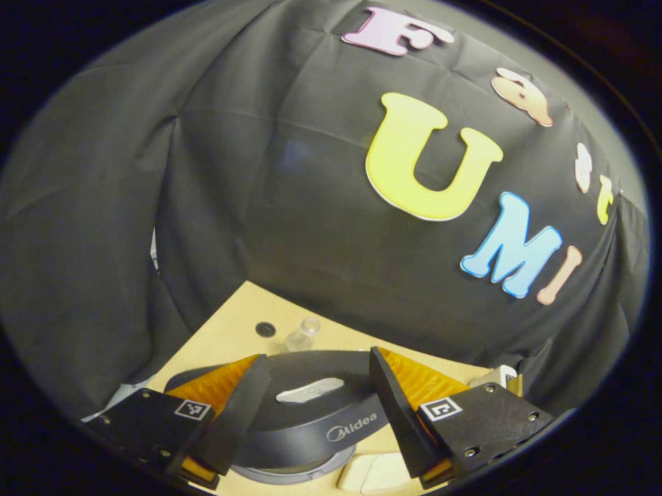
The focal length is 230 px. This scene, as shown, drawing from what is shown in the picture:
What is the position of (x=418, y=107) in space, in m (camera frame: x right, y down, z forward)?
(0.204, -0.366, 0.386)

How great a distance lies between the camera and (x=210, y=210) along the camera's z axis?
0.578m

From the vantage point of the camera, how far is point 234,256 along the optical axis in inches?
25.30

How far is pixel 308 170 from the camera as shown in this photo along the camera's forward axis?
0.496 metres

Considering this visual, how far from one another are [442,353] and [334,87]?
105.4 cm

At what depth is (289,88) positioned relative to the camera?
40.0 centimetres

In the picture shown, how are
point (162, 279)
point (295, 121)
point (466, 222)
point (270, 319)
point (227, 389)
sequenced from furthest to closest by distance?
point (162, 279)
point (270, 319)
point (466, 222)
point (295, 121)
point (227, 389)

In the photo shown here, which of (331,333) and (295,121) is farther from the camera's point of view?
(331,333)

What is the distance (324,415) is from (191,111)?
77.1cm

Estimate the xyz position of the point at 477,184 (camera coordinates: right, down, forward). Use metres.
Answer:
(0.364, -0.181, 0.443)

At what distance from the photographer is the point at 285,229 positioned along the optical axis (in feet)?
1.895

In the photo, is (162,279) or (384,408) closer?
(384,408)

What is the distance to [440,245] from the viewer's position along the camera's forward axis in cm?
53.6

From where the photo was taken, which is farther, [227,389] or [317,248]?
[317,248]

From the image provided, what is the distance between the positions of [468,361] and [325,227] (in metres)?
0.905

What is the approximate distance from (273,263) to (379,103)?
0.561 metres

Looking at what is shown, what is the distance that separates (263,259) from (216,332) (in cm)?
27.8

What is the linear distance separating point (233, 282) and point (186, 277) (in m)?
0.225

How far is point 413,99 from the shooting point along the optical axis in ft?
1.239

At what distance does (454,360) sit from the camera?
0.731 m

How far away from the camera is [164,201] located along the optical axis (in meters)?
0.569

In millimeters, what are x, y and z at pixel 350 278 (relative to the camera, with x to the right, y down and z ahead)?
(55, 98, 619)

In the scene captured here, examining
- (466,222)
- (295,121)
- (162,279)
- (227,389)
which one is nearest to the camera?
(227,389)
